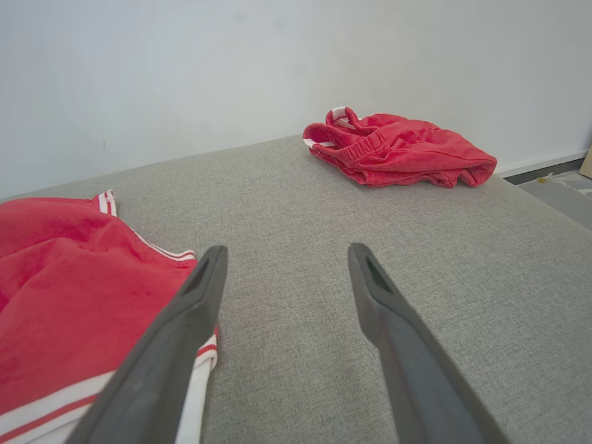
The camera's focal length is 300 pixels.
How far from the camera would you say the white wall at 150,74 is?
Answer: I'd say 52.1 centimetres.
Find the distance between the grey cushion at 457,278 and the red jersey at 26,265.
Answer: roughly 31.2 centimetres
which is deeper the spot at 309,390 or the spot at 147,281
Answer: The spot at 147,281 is further away.
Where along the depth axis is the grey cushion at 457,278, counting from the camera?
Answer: It's 21.2 centimetres away.
